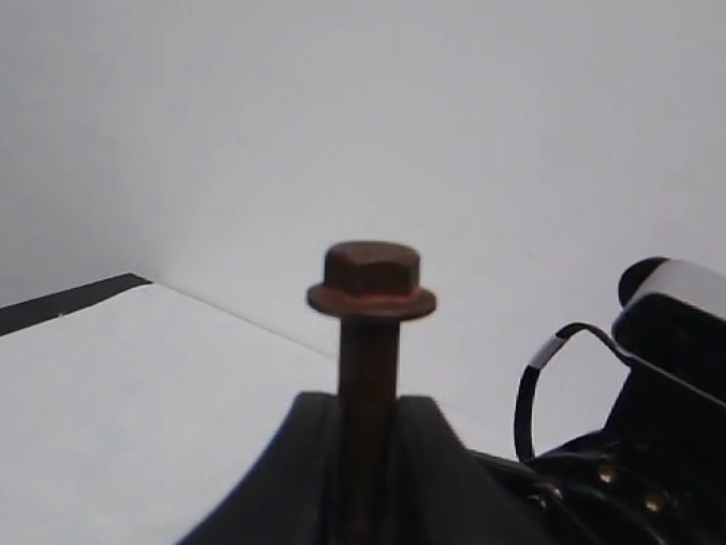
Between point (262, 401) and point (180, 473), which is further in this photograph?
point (262, 401)

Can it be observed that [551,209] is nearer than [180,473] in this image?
No

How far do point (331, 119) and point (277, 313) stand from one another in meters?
0.21

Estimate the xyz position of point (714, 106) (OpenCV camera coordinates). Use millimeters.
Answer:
(275, -130, 574)

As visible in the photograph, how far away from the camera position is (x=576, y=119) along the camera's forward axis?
0.61 m

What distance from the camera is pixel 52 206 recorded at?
31.77 inches

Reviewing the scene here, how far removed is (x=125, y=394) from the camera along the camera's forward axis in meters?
0.57

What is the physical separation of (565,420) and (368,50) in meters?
0.39

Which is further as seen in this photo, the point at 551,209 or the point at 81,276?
the point at 81,276

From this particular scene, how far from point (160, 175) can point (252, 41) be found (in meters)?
0.17

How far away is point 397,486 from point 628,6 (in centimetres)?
56.5

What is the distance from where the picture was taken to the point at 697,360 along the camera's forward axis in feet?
0.61

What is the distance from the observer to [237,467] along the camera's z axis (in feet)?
1.72

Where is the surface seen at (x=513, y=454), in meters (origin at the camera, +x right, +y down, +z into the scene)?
(0.138, 0.167, 0.671)

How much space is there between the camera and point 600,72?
0.59 m

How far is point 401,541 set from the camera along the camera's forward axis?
0.10 meters

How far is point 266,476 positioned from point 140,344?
602mm

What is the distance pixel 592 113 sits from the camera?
604mm

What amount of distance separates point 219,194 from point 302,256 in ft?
0.35

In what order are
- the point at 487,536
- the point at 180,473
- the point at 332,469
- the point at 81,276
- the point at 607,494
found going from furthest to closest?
the point at 81,276 > the point at 180,473 > the point at 607,494 > the point at 332,469 > the point at 487,536

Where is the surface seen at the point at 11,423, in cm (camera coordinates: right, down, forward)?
(-23.7, 10.2, 49.1)

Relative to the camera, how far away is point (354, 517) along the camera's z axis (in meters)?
0.12

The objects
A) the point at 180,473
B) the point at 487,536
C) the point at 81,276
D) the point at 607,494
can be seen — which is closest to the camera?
the point at 487,536
